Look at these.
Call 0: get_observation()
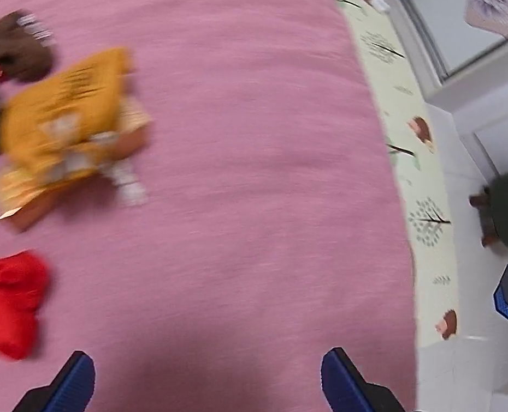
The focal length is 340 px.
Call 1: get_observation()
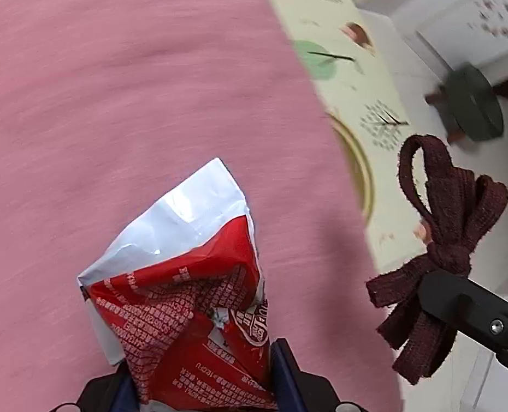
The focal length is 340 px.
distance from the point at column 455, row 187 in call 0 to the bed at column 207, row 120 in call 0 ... 130 cm
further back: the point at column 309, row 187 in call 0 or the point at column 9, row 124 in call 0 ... The point at column 309, row 187 in call 0
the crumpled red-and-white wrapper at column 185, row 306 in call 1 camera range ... 9 cm
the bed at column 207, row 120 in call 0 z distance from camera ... 28 cm
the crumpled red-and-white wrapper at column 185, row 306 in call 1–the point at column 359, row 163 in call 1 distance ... 60 cm
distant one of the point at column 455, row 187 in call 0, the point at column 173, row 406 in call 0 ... The point at column 455, row 187 in call 0
